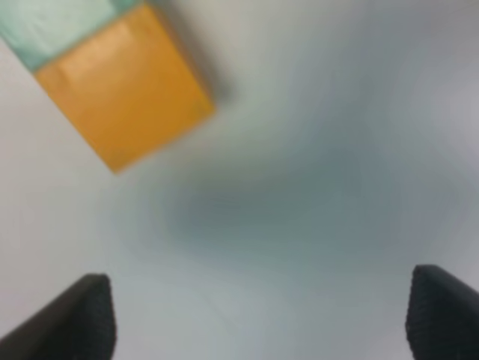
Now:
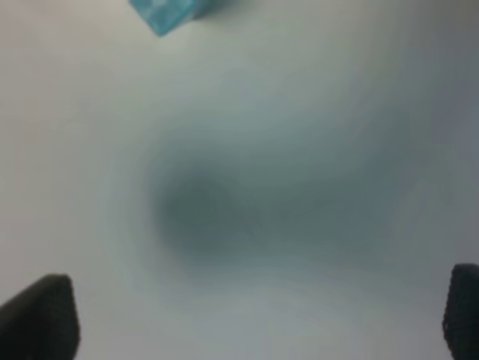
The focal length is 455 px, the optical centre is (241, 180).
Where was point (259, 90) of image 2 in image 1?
[240, 246]
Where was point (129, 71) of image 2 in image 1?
[146, 227]
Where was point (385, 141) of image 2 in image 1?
[324, 286]
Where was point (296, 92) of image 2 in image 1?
[266, 250]
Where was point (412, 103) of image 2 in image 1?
[343, 263]
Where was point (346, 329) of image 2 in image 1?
out of view
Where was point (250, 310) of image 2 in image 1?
out of view
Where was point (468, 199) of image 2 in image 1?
[375, 327]
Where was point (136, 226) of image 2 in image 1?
[130, 338]
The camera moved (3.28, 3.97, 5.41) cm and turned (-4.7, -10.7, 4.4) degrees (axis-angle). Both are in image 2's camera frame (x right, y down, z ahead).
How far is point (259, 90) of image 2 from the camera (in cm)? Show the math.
In image 1: (240, 246)
Lens distortion: small
Corrected for the turn = (240, 246) rotated by (4.7, 10.7, -4.4) degrees = (329, 206)
Disparity in y = 206 - 90 = 116 px
Pixels from centre = 206 - 180 = 26 px
Depth = (focal length * move down - pixels from centre * move ahead) / disparity = (455 * 3.97 - 26 * 5.41) / 116 = (1806.35 - 140.66) / 116 = 1665.69 / 116 = 14.4 cm
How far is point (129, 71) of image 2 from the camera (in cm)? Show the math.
In image 1: (146, 227)
Lens distortion: small
Corrected for the turn = (146, 227) rotated by (4.7, 10.7, -4.4) degrees = (235, 193)
Disparity in y = 193 - 71 = 122 px
Pixels from centre = 193 - 180 = 13 px
Depth = (focal length * move down - pixels from centre * move ahead) / disparity = (455 * 3.97 - 13 * 5.41) / 122 = (1806.35 - 70.33) / 122 = 1736.02 / 122 = 14.2 cm
